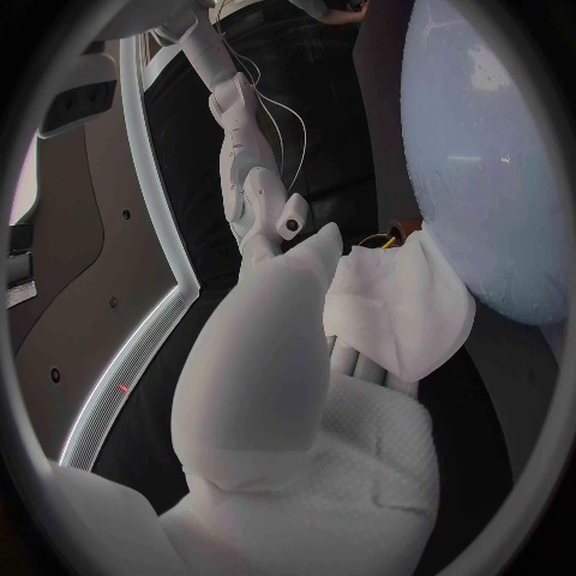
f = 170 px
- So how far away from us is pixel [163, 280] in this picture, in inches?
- 47 inches
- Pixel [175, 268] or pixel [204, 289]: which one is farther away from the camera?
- pixel [204, 289]
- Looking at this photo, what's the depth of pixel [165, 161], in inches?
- 40 inches
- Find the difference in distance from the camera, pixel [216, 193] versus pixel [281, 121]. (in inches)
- 11 inches
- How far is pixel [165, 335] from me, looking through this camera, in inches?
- 45 inches
